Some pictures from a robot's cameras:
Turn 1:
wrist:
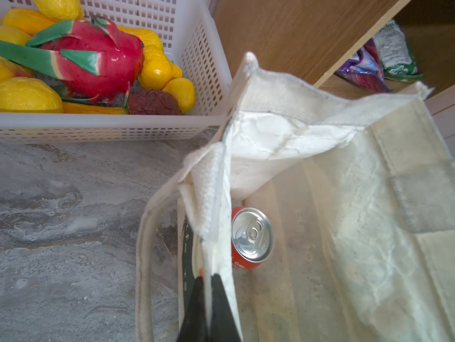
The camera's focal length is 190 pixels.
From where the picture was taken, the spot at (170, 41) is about 384 millimetres away.
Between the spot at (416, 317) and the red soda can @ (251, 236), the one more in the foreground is the spot at (416, 317).
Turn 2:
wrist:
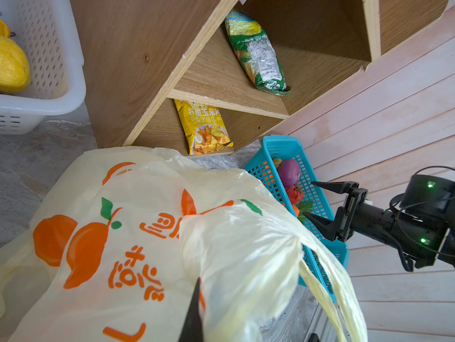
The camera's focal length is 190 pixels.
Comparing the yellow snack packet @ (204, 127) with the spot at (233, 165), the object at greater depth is the spot at (233, 165).
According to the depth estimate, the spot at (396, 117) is 553 millimetres from the camera.
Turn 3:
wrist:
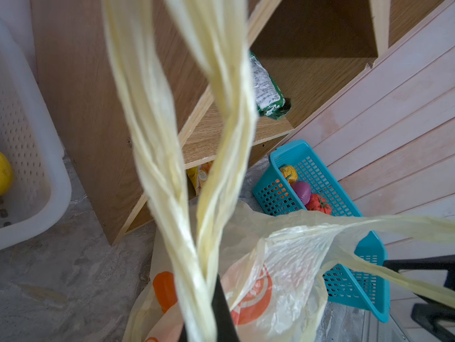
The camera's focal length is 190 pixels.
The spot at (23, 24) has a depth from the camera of 247 millimetres.
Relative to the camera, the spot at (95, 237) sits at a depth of 233 millimetres.
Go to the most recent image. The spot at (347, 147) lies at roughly 597 millimetres from the camera.
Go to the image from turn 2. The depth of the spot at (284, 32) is 401 millimetres.
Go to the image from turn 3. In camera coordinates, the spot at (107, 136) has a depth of 166 millimetres.
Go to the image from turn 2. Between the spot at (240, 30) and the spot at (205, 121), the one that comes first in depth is the spot at (240, 30).
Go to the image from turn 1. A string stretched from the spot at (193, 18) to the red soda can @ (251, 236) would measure 371 millimetres.
